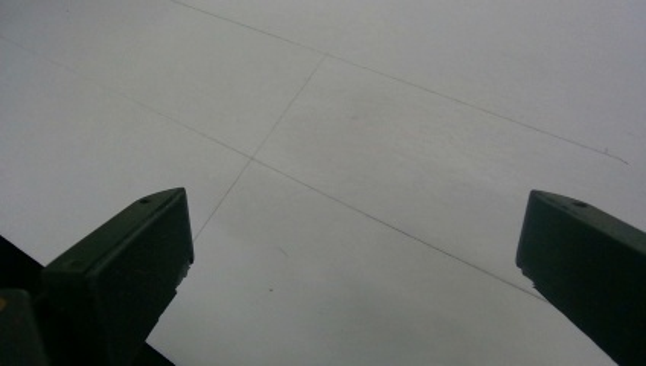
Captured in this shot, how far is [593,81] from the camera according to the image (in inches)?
7.91

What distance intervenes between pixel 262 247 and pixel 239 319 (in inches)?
1.44

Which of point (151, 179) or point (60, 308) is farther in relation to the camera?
point (151, 179)

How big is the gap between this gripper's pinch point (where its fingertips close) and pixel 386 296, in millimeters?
71

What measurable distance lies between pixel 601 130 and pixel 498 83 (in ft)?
0.20

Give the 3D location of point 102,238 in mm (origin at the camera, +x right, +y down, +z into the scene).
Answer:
(-43, 11, 65)

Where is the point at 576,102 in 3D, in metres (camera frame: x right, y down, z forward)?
(0.152, -0.048, 0.196)

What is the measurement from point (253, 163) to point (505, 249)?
0.14 metres

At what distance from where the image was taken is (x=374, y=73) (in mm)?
217

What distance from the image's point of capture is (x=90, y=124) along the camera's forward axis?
0.724 feet

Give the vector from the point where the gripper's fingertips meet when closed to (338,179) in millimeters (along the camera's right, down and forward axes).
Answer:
(1, -11, 76)

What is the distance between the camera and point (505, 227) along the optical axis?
16.9 centimetres

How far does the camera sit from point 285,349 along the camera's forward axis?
0.508ft

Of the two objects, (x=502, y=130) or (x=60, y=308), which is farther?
(x=502, y=130)

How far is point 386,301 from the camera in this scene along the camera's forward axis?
160mm

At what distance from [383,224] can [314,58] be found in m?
0.13

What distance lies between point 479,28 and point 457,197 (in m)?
0.13

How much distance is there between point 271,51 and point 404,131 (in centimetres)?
11.2

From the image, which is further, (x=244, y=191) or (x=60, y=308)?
(x=244, y=191)

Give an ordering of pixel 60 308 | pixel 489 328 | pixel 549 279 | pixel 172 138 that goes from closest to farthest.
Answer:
pixel 60 308 < pixel 549 279 < pixel 489 328 < pixel 172 138

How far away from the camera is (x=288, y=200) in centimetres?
18.6

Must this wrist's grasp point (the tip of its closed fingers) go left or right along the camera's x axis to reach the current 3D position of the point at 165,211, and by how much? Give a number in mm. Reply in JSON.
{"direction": "left", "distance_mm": 46}

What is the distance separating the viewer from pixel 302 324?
6.26 inches

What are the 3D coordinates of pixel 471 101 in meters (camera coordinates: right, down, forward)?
(0.092, -0.051, 0.203)

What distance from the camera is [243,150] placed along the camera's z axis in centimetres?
20.2

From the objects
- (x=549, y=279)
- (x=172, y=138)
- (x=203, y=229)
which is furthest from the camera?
(x=172, y=138)

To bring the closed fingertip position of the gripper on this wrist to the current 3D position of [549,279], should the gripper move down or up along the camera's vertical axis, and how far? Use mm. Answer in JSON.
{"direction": "down", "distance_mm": 17}
